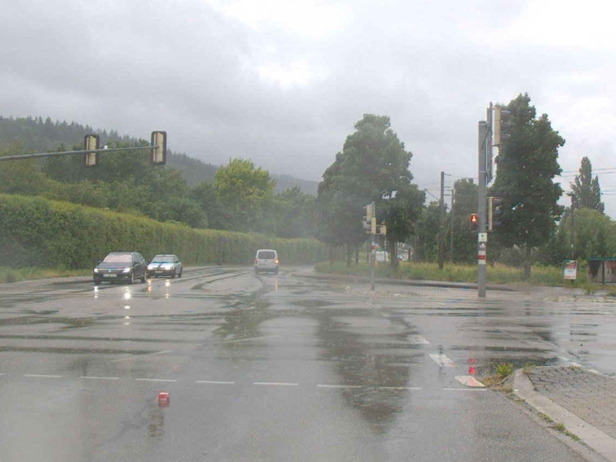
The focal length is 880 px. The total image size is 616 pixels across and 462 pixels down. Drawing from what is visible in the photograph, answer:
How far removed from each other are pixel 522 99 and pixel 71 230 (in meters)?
27.0

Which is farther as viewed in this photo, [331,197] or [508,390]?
[331,197]

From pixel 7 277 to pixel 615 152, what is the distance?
3778cm

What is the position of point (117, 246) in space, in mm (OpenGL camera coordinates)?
(-13462, -1069, -62664)

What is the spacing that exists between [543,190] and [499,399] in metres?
37.5

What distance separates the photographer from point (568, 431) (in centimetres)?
742

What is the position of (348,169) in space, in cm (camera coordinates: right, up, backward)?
(249, 356, -5348)

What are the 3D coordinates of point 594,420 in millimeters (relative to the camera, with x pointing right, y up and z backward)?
(2573, -1617, -7873)

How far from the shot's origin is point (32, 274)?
4305 centimetres

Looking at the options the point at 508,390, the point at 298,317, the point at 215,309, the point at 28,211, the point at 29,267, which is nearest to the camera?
the point at 508,390

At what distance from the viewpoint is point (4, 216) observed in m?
48.1

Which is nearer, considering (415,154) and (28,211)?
(28,211)

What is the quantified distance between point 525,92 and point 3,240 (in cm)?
2877

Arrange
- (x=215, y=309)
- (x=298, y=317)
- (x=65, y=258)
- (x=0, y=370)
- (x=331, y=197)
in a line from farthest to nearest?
(x=331, y=197), (x=65, y=258), (x=215, y=309), (x=298, y=317), (x=0, y=370)

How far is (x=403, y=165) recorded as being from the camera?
53.4 m

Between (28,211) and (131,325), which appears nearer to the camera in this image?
(131,325)

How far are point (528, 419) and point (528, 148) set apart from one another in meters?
38.3

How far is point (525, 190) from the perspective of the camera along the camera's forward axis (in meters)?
45.1

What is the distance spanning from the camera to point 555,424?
7.77 metres

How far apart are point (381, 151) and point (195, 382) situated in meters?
43.8

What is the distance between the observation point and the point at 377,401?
8902 millimetres

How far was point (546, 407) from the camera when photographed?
8.53m

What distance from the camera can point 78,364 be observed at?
1154cm
